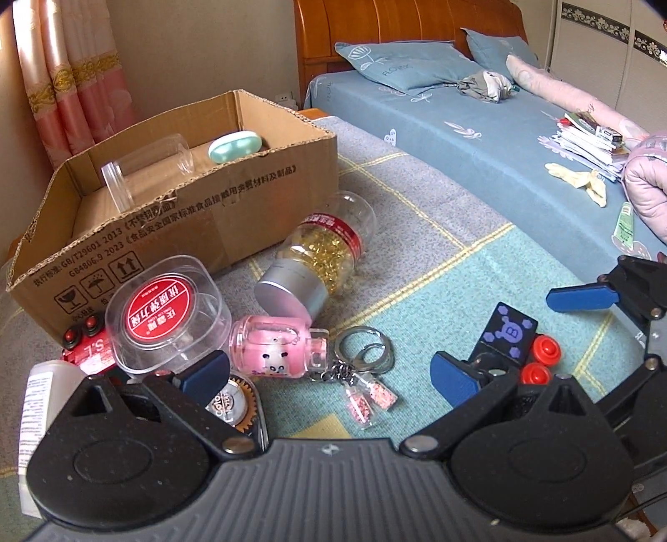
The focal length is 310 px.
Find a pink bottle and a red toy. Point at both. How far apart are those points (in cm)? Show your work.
Pink bottle: at (271, 348), depth ≈ 15.2 cm
Red toy: at (86, 348), depth ≈ 14.8 cm
Gap in the image plane ≈ 12.4 cm
Depth gap = 15.2 - 14.8 = 0.4 cm
Total distance = √(gap in the image plane² + depth gap²) = √(12.4² + 0.4²) = 12.4 cm
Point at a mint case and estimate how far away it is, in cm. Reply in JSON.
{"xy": [236, 146], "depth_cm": 29.5}
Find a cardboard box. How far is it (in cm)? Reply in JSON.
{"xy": [234, 217], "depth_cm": 19.4}
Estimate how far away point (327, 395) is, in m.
0.162
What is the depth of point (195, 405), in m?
0.074
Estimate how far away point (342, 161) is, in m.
0.329
